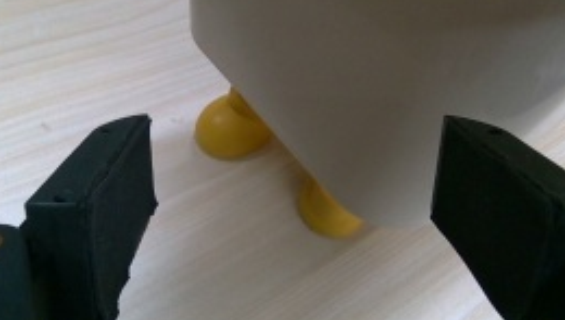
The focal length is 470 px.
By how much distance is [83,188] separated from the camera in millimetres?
71

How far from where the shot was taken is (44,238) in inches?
2.68

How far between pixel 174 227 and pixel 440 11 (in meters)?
0.16

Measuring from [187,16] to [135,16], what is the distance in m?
0.04

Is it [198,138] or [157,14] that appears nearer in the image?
[198,138]

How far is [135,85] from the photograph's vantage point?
279 millimetres

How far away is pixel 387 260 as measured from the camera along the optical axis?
243 mm

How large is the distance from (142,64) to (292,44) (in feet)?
0.55

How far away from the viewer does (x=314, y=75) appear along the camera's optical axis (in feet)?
0.50

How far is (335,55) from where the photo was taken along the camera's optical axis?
14.3 centimetres

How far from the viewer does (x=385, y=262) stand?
0.795 ft

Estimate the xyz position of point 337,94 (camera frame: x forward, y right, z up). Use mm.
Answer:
(150, 17, 21)

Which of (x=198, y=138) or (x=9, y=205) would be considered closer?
(x=9, y=205)

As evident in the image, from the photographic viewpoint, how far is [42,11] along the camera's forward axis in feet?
1.00

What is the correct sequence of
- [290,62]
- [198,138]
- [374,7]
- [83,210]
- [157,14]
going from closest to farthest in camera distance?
[83,210] → [374,7] → [290,62] → [198,138] → [157,14]

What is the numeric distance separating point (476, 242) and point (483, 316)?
6.58 inches

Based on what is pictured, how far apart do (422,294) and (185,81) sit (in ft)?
0.59

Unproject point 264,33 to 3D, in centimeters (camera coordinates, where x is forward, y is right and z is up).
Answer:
(15.9, -0.6, 4.3)

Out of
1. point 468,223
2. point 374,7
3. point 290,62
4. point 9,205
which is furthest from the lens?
point 9,205

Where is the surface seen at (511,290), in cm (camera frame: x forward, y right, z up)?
(8.1, 3.7, -2.1)

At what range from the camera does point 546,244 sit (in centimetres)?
7.3

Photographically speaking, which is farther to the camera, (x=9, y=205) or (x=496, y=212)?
(x=9, y=205)
